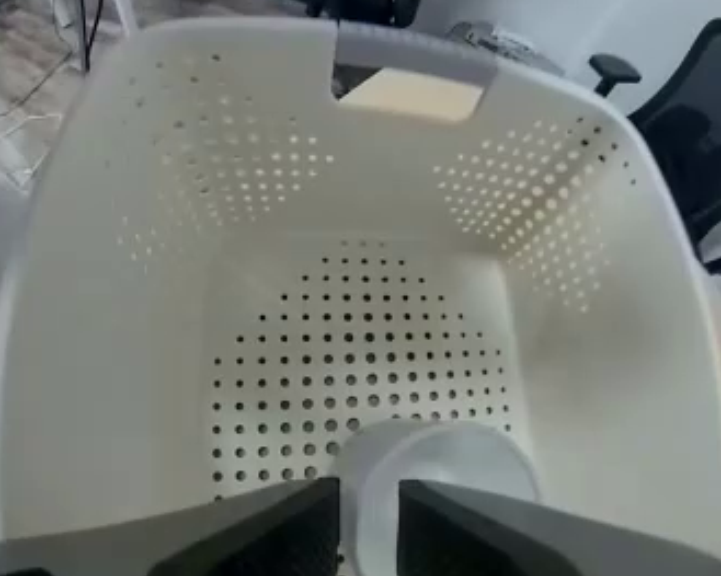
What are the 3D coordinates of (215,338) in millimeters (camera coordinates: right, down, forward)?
(-107, 36, 230)

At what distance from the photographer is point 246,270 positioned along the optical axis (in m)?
0.253

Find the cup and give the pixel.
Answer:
[430, 467]

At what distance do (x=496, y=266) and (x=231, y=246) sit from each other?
9.08 inches

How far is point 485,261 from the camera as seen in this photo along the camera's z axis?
0.944ft

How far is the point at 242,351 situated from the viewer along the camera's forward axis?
0.229 m

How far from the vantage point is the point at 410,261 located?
0.276m

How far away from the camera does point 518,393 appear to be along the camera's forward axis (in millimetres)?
252

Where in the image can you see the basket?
(93, 277)

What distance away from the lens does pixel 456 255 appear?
0.286 meters

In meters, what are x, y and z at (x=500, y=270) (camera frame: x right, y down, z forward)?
(0.128, -0.017, 0.288)

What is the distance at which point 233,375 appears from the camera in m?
0.222

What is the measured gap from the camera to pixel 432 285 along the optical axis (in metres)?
0.272
